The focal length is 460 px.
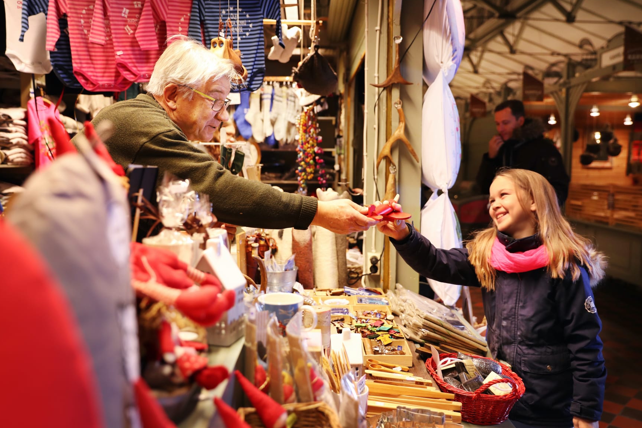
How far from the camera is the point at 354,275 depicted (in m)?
3.13

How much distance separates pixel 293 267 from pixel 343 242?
669mm

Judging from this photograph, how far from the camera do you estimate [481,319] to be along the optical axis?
5.38 metres

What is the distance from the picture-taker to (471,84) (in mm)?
8086

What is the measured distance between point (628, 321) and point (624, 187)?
2214 mm

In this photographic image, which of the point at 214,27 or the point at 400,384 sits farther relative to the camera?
the point at 214,27

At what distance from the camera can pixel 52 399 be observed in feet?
1.49

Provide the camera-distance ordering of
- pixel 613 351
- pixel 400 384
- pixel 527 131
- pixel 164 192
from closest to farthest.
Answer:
pixel 164 192 → pixel 400 384 → pixel 527 131 → pixel 613 351

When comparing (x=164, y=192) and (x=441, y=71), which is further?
(x=441, y=71)

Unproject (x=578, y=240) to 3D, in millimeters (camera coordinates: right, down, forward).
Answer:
(1153, 117, 2015)

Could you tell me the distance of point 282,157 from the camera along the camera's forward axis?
667 cm

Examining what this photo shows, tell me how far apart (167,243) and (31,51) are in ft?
10.0

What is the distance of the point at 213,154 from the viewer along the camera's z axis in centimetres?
395

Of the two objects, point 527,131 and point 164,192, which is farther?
point 527,131

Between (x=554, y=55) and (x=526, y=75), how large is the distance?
0.64 meters

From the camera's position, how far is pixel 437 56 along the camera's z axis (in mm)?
2822

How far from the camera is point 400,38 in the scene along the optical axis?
9.15 feet

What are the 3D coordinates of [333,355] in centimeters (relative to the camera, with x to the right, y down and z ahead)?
(4, 47, 153)

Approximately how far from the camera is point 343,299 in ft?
8.23

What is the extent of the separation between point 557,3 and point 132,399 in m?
8.08

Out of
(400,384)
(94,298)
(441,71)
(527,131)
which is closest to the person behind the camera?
(94,298)

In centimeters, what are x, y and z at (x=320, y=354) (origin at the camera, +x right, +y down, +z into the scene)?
(0, 37, 120)

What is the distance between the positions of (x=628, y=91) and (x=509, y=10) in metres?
2.21
